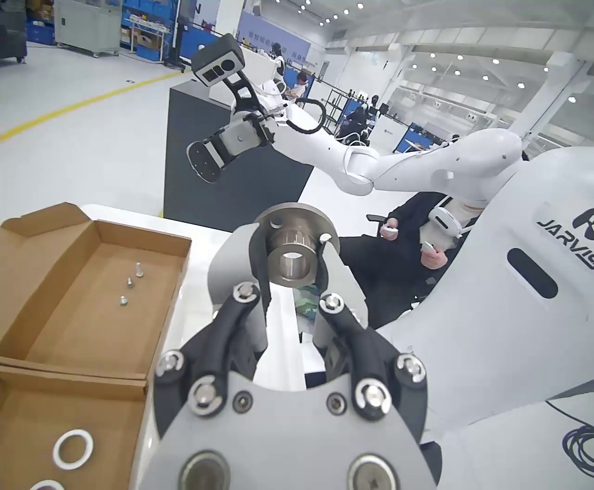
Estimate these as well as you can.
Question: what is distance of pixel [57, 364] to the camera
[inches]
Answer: 13.0

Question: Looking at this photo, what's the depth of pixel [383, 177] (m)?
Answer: 0.544

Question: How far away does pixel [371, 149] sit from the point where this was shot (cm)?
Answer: 56.8

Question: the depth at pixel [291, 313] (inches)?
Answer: 22.8

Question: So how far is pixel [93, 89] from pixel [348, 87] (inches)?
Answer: 241.8

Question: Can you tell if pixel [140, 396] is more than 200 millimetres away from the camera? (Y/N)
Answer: Y

